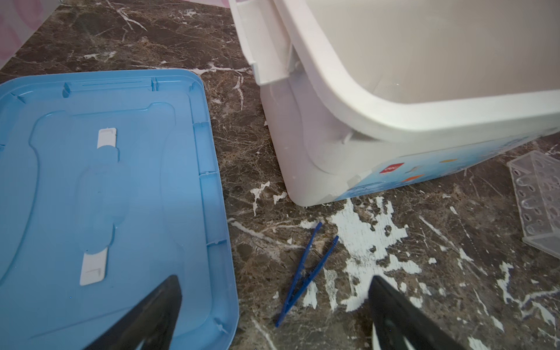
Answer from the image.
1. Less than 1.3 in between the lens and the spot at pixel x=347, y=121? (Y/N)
N
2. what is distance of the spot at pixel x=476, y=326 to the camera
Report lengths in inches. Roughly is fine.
approx. 8 in
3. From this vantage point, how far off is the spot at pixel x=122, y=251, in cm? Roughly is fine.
approx. 19 cm
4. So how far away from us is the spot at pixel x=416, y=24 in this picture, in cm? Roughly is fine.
approx. 29 cm
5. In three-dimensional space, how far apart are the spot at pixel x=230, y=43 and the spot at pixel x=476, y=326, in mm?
approx. 507 mm
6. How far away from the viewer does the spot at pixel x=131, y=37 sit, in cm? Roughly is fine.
approx. 33 cm
